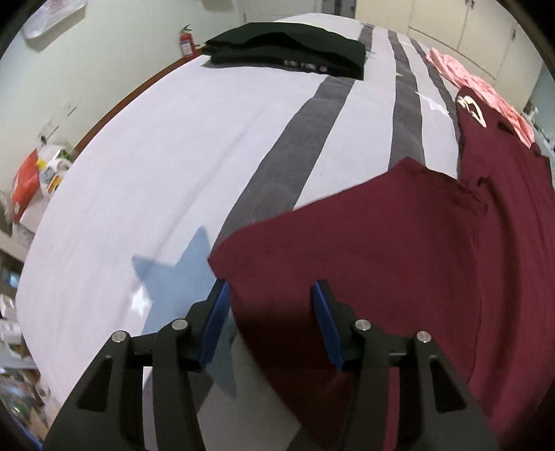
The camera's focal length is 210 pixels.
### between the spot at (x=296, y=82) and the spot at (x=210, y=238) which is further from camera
spot at (x=296, y=82)

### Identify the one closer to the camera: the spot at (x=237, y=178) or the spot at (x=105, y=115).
spot at (x=237, y=178)

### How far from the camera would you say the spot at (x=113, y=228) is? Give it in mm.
151

